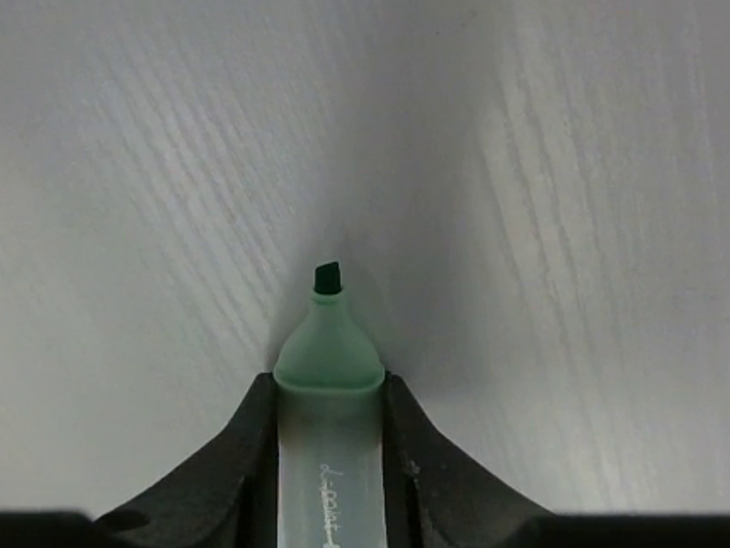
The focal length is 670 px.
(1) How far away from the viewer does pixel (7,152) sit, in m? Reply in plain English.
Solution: It's roughly 0.128 meters from the lens.
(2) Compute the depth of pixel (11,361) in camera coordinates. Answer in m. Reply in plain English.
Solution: Looks like 0.153 meters.
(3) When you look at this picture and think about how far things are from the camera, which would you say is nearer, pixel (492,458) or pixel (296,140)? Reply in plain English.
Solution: Pixel (296,140), by the look of it.
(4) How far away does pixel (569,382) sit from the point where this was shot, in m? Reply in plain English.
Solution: Looks like 0.148 meters.
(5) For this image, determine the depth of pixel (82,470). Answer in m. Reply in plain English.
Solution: Estimated at 0.169 meters.
